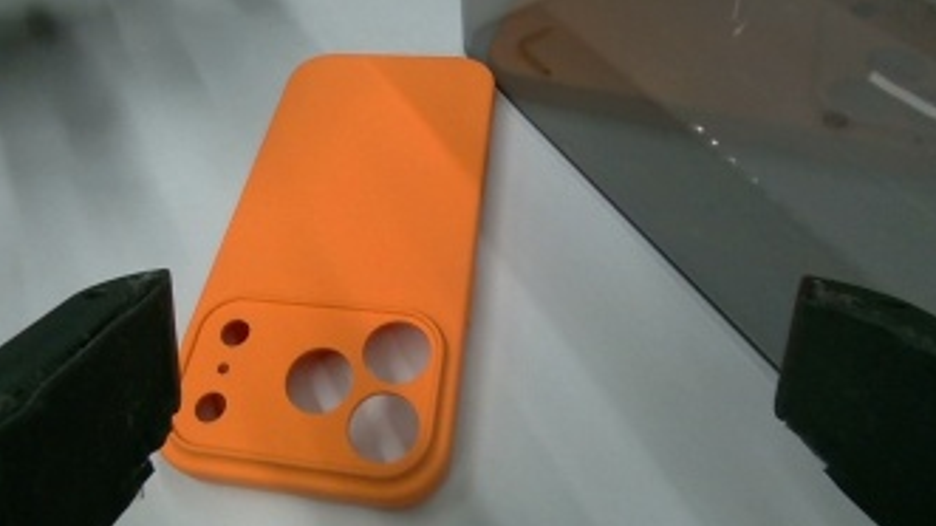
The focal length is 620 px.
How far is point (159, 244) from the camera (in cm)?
20.1
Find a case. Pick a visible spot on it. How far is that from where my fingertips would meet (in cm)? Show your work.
Where the fingertips would meet: at (463, 278), depth ≈ 11.2 cm
Case: at (354, 255), depth ≈ 17.5 cm
Ahead = object depth - fingertip depth = 17.5 - 11.2 = 6.3 cm
Right of the fingertips ≈ -2.6 cm
Down from the fingertips ≈ -0.3 cm
Distance = √(ahead² + right² + down²) = √(6.3² + (-2.6)² + (-0.3)²) = 6.8 cm
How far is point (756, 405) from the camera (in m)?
0.153
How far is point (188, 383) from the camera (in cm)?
15.5
